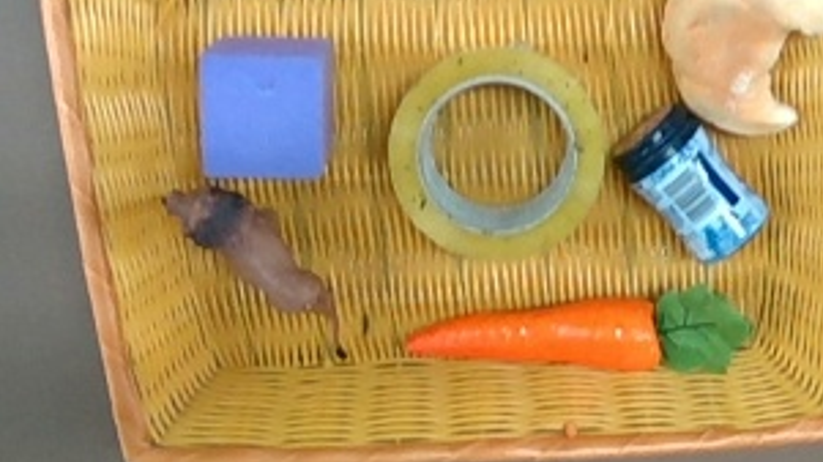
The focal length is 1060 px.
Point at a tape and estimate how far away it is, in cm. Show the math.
Pixel: (471, 228)
Opposite edges: (389, 153), (605, 153)
Apparent size = 605 - 389 = 216 px
True size: about 11.1 cm
Distance = focal length * true size / apparent size = 1060 * 11.1 / 216 = 54.5 cm
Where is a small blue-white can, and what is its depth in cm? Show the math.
Pixel: (671, 159)
Opposite edges: (642, 125), (739, 244)
Apparent size = sqrt((739 - 642)^2 + (244 - 125)^2) = 154 px
True size: about 8.1 cm
Distance = focal length * true size / apparent size = 1060 * 8.1 / 154 = 55.8 cm
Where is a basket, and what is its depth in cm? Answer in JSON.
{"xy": [222, 381], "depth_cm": 60.4}
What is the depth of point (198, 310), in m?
0.60
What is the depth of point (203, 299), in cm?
60.3
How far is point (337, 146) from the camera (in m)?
0.59
